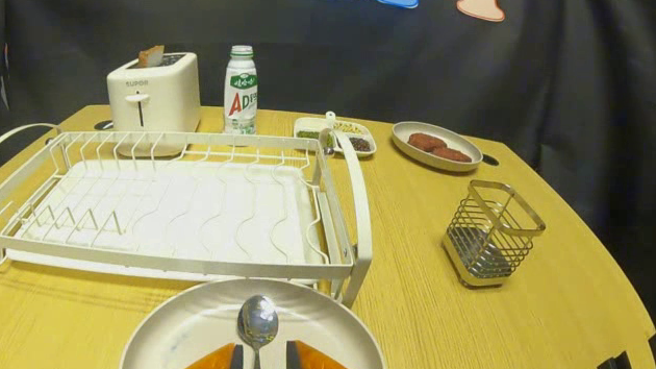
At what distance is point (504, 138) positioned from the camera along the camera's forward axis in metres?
1.055

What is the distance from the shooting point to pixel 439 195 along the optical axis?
1.753 ft

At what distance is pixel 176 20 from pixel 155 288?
78.2cm

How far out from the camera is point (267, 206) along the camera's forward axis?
0.418m

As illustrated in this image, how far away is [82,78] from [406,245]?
929 mm

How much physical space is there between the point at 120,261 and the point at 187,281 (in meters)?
0.076

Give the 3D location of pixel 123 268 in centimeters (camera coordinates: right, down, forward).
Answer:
(-20.1, 9.4, 28.5)

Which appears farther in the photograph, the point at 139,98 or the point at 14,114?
the point at 14,114

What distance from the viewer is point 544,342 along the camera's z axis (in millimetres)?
267

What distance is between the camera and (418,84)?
0.948 m

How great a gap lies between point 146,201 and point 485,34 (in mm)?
1054

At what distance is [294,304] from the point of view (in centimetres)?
26.1

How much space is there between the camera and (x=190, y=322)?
23.5 centimetres

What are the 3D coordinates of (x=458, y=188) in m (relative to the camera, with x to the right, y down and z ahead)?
(0.228, 0.003, 0.565)

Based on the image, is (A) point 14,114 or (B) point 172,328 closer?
(B) point 172,328

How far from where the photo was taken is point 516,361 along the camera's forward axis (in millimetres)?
249

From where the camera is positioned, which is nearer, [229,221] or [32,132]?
[229,221]
